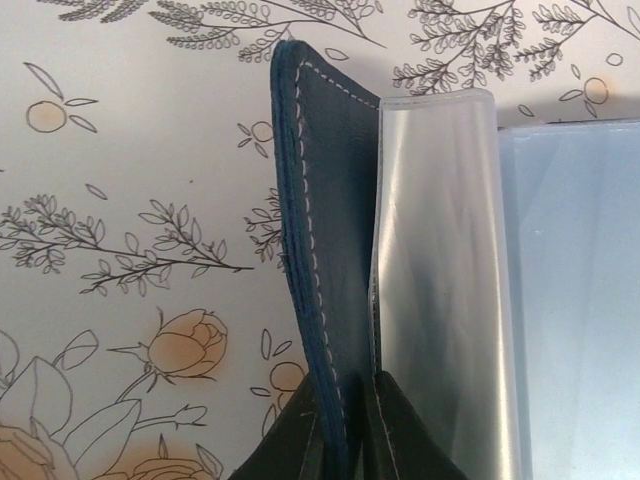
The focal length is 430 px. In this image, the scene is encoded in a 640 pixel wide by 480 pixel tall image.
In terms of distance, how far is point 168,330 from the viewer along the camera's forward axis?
0.109m

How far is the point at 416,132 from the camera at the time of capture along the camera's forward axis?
9.2 centimetres

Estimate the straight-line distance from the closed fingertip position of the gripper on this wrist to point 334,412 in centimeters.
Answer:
2.2

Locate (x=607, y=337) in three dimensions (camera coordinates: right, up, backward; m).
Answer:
(0.072, -0.024, -0.104)

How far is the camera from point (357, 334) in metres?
0.085

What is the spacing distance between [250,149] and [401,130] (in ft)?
0.139

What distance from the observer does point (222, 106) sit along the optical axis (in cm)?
11.5

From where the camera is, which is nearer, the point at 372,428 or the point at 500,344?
the point at 372,428

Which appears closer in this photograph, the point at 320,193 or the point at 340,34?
the point at 320,193

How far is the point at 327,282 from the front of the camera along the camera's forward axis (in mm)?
75

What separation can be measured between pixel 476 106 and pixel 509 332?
0.050 m

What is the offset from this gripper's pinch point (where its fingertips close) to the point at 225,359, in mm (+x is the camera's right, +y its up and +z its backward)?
(-30, 4, -15)

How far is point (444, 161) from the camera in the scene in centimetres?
9.1

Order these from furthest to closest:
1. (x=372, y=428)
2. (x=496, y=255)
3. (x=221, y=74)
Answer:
(x=221, y=74)
(x=496, y=255)
(x=372, y=428)

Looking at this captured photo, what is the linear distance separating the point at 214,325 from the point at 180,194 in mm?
34

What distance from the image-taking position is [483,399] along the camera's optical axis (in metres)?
0.092

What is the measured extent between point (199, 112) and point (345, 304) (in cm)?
6.6

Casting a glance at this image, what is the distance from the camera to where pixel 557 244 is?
107 millimetres

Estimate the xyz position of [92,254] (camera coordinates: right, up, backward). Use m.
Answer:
(-0.055, -0.003, -0.107)

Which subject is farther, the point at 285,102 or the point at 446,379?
the point at 446,379

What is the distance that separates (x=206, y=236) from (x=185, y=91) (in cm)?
3.8

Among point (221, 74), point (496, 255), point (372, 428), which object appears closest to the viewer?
point (372, 428)

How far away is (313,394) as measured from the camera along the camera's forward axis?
0.256 ft

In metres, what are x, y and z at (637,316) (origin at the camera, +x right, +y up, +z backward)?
(0.079, -0.019, -0.103)

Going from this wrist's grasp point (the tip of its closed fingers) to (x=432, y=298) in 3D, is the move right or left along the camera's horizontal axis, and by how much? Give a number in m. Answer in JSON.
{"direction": "right", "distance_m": 0.018}

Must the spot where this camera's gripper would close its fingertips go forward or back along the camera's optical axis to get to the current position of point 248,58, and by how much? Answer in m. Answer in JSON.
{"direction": "forward", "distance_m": 0.022}
